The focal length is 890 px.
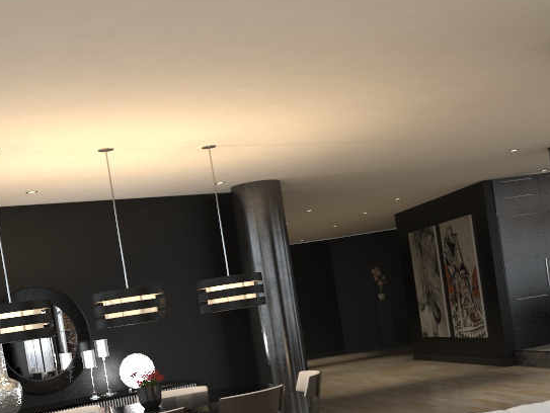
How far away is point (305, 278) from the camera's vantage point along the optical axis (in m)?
20.9

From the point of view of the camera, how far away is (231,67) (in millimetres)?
5127

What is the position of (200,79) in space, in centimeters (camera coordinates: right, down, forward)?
(-43, -71, 527)

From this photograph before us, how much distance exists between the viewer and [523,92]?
7135 millimetres

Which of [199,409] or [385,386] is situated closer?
[199,409]

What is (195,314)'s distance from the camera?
9727 mm

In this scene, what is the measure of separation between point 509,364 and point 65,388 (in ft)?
22.7

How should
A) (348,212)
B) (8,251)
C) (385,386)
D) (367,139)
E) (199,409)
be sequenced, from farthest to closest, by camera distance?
(348,212) → (385,386) → (8,251) → (367,139) → (199,409)

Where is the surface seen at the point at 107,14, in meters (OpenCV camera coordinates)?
(-0.72, -0.81, 4.00)

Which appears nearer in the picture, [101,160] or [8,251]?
[101,160]

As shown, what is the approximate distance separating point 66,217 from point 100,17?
533 cm

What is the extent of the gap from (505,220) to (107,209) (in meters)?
6.34

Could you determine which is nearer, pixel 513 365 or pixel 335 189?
pixel 335 189

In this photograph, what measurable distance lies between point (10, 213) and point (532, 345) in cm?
787

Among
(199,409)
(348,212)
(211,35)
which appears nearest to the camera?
(211,35)

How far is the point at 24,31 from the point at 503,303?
10205 millimetres

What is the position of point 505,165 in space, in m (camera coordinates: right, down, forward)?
(2.98, -0.51, 11.78)

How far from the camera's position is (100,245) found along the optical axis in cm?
925

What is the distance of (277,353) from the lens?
9495 millimetres

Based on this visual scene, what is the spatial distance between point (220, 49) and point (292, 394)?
5.49m

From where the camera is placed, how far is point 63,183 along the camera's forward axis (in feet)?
26.3

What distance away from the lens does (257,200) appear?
381 inches

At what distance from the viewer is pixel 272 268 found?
9.59 m
